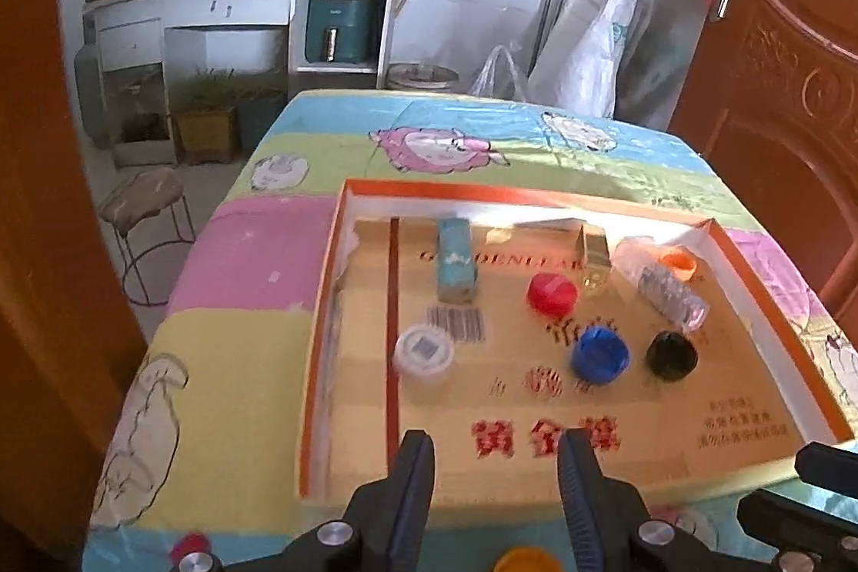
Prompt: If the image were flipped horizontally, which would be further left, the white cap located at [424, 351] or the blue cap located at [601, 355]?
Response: The blue cap

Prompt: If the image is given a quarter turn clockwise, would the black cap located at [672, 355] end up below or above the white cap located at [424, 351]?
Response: Below

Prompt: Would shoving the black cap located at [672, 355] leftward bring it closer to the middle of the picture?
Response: Yes

